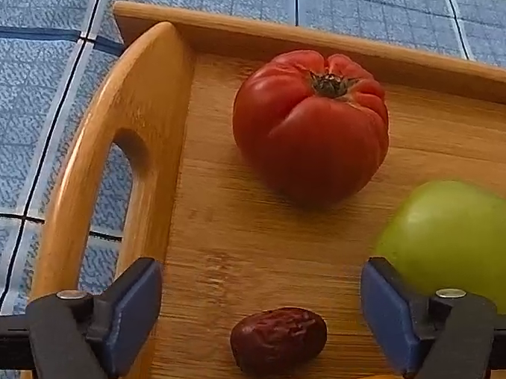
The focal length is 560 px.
<question>If something is placed just left of the green apple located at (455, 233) in the picture, is it on the side of the green apple that faces the brown date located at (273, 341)?</question>
<answer>Yes</answer>
<question>Placing ten identical items end to end, which would make the longer row: ten of the brown date or the red tomato located at (310, 118)?</question>
<answer>The red tomato</answer>
<question>A vertical line sweeps across the photo from left to right. Which does it reach last, the green apple or the red tomato located at (310, 118)?</question>
<answer>The green apple</answer>
<question>From a fixed spot the same distance from both, which of the brown date or the red tomato located at (310, 118) would need more zoom to fill the frame?</question>
<answer>The brown date</answer>
